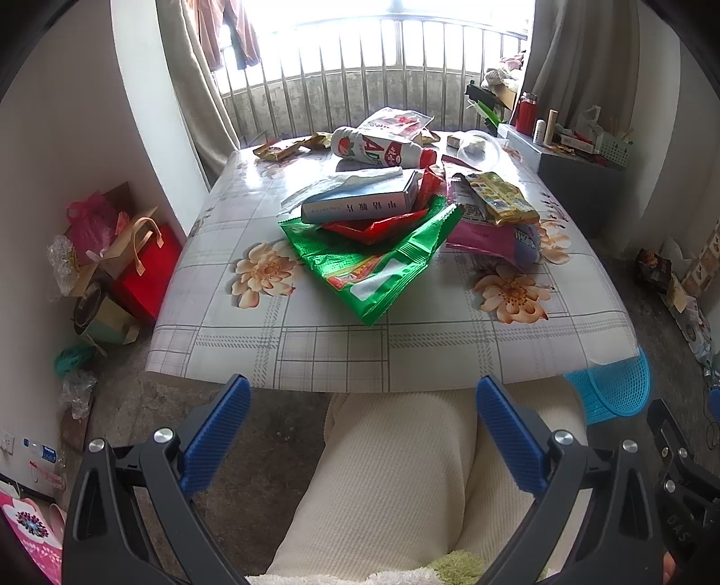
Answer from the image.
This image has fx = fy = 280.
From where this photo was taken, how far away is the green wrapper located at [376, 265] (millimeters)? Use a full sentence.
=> The distance from the camera to the green wrapper located at [376, 265] is 236 mm.
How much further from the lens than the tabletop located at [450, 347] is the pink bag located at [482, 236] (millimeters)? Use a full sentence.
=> The camera's distance to the pink bag located at [482, 236] is greater than its distance to the tabletop located at [450, 347] by 45 mm.
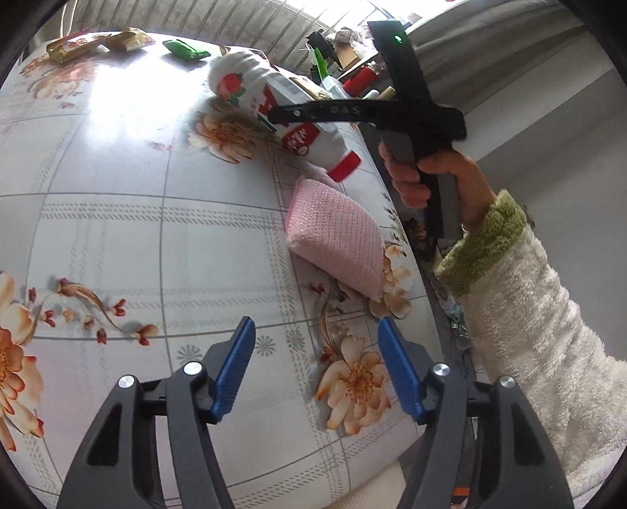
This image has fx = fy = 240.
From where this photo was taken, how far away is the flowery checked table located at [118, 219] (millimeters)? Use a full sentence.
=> The distance from the camera to the flowery checked table located at [118, 219] is 115 mm.
